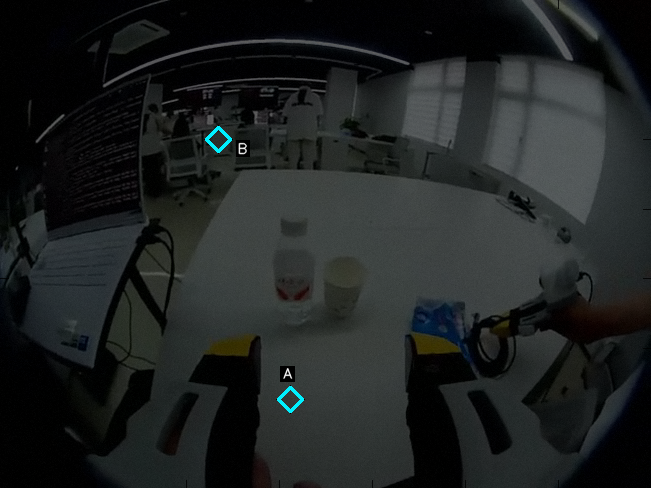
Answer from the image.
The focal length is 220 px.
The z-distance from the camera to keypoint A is 0.22 meters.
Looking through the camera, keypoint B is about 4.36 meters away.
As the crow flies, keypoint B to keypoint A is 5.71 meters.
